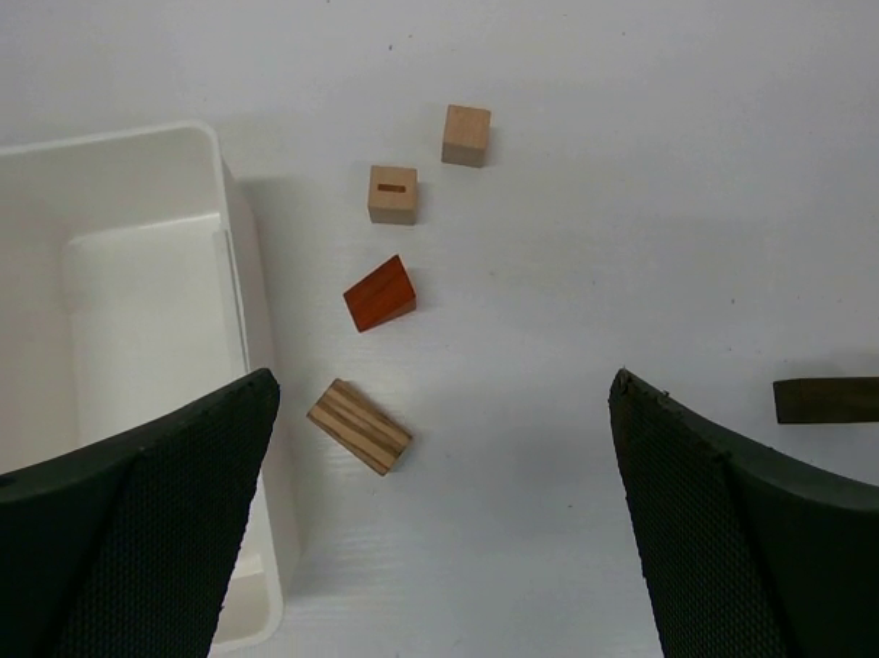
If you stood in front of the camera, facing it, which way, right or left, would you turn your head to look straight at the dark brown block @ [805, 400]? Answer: left
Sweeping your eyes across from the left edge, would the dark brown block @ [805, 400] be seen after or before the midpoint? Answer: after
